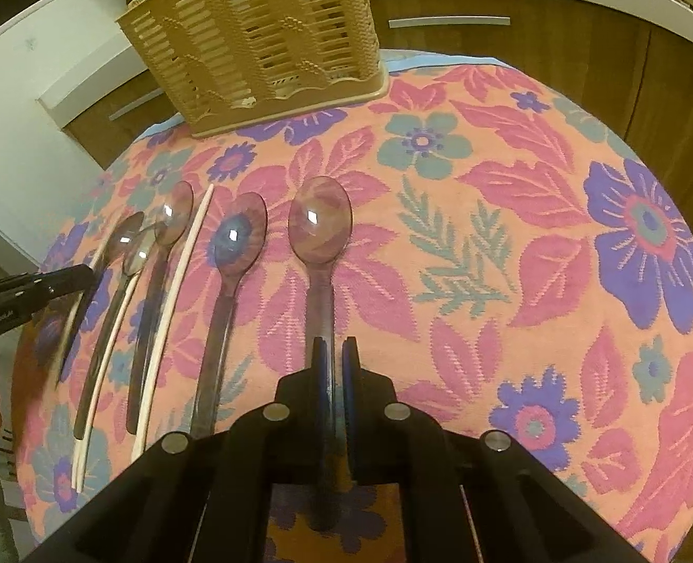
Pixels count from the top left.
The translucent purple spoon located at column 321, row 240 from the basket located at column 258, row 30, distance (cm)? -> 16.0
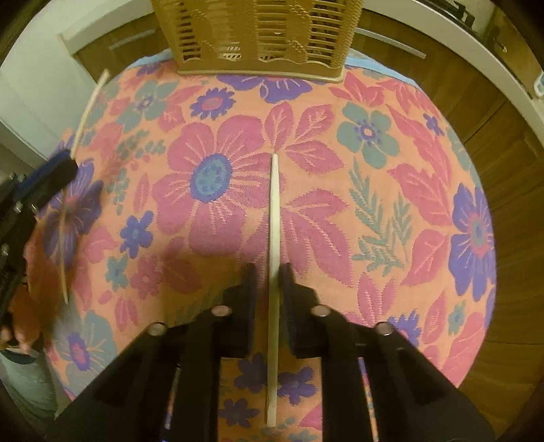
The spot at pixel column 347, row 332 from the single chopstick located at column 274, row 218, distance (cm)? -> 8.6
